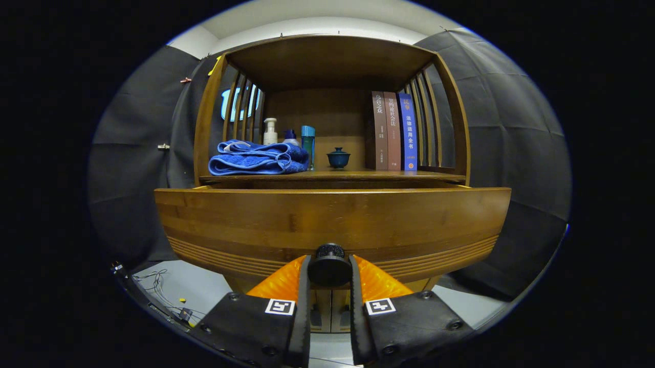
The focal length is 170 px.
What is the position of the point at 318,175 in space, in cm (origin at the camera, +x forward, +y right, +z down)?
(25.0, -1.9, -2.8)

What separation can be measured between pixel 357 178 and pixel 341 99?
469mm

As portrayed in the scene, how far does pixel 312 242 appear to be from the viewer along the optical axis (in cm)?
15.1

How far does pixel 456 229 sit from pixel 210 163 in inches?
15.80

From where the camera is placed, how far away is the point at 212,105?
24.1 cm

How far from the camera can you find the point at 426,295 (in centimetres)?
6.2

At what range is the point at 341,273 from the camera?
0.370ft

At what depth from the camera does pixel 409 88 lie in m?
0.427

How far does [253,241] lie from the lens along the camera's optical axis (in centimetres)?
15.2

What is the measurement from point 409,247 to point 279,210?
5.42 inches

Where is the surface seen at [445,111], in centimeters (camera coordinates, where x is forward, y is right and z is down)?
(68.4, 65.4, -52.5)

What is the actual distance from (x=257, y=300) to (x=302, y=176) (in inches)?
8.17

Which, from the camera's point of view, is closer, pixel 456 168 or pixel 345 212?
pixel 345 212

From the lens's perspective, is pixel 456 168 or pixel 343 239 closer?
pixel 343 239

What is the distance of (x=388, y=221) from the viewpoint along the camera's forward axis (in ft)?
0.482

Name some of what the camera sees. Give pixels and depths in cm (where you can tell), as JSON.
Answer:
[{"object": "lidded cup", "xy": [338, 158], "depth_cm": 47.0}, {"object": "knob", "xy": [329, 266], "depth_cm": 11.3}, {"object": "cabinet", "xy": [327, 56]}, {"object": "folded towel", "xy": [258, 158], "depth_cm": 26.2}, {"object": "drawer", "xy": [332, 220], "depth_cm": 14.7}]

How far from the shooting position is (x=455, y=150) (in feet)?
0.877

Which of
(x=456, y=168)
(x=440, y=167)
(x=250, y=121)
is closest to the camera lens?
(x=456, y=168)
